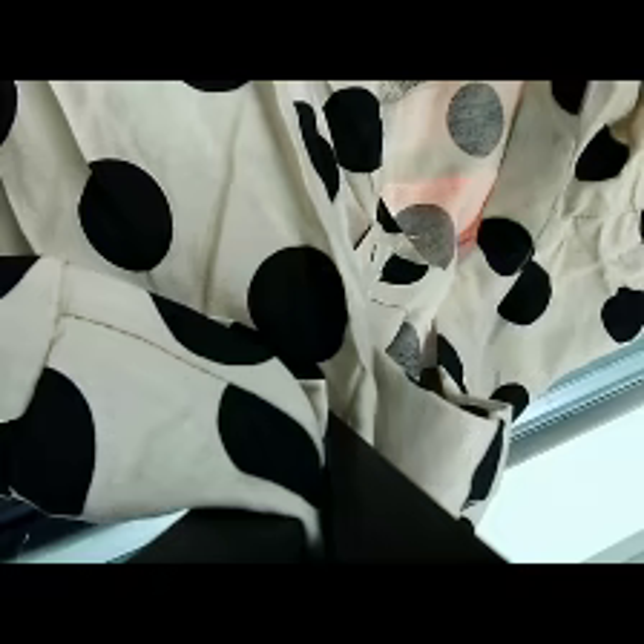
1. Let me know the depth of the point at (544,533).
Approximately 287 mm
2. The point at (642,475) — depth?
Approximately 298 mm
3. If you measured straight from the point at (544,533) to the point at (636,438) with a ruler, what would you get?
Approximately 57 mm
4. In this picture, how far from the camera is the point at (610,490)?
Approximately 296 mm
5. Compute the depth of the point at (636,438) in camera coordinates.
Approximately 292 mm
